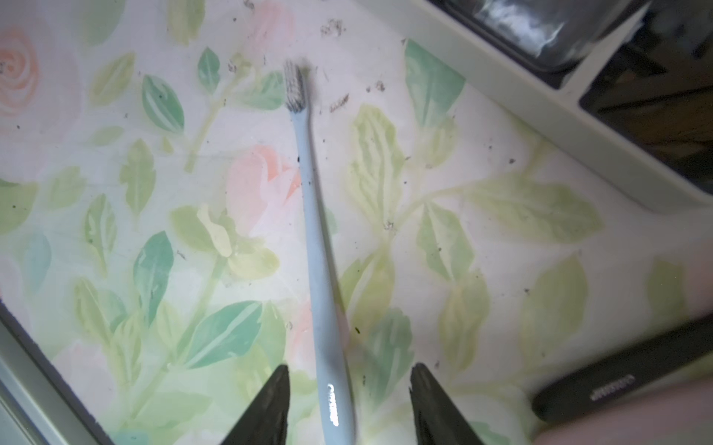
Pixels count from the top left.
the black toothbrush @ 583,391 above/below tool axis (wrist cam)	Down 0.6 inches.
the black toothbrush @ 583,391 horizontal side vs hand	Right.
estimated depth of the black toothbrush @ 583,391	4.2 inches.
